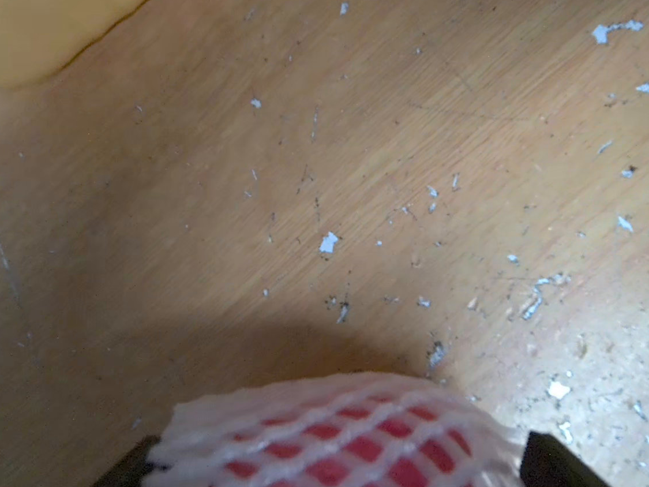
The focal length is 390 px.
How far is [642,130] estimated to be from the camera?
12.5 cm

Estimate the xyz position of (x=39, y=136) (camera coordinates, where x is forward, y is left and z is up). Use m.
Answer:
(0.154, 0.110, 0.039)

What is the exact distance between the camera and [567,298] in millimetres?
127

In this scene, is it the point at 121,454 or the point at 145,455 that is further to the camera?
the point at 121,454

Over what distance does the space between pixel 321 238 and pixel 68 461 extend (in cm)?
12.2

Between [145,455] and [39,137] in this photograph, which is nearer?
[145,455]

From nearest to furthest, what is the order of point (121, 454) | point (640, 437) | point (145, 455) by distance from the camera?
point (145, 455) → point (640, 437) → point (121, 454)

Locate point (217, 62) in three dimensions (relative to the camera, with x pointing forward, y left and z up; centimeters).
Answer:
(14.6, 4.0, 6.4)

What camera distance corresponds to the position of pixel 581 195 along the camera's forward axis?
0.418 ft

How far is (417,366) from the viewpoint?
133mm

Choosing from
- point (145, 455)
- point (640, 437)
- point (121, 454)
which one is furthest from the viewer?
point (121, 454)

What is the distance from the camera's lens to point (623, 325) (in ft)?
0.409

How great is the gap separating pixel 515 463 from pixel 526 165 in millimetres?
90

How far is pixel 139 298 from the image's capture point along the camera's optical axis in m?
0.147

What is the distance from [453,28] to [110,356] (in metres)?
0.167

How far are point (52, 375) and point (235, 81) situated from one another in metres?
0.124

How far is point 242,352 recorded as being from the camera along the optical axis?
141 mm

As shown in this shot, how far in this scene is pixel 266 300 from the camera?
0.141 m

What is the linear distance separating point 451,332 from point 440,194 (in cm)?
4.5

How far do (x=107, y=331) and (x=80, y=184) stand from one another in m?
0.053

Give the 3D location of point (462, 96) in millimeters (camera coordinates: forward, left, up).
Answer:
(133, -49, 48)

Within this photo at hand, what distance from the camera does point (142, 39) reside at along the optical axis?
15.0cm
